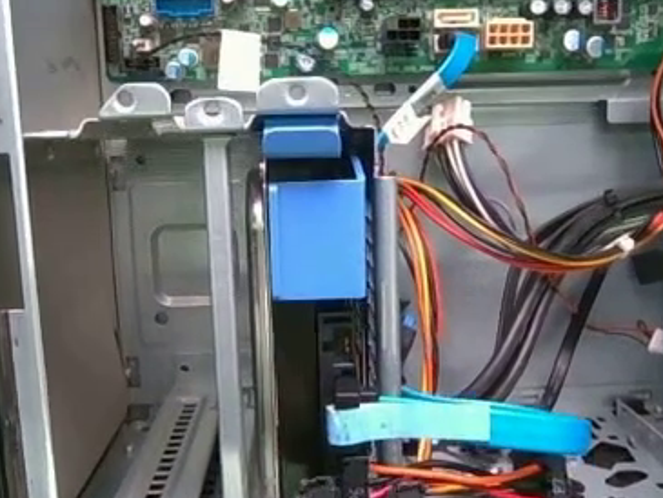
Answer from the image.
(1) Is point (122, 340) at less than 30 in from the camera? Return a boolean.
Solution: true
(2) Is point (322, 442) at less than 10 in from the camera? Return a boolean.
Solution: true
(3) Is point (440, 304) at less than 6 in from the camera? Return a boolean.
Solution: false
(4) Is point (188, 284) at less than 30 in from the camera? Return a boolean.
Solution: true
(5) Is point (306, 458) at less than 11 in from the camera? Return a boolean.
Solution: true
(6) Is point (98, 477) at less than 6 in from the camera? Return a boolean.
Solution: false
